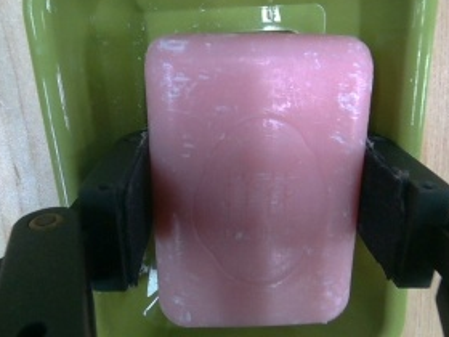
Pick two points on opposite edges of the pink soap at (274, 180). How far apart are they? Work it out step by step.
True span: about 4.2 cm
Edge pixels: (153, 180), (360, 180)
Apparent span = 360 - 153 = 207 px
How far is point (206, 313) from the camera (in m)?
0.078
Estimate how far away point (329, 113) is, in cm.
6.5
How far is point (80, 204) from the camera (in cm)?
6.1
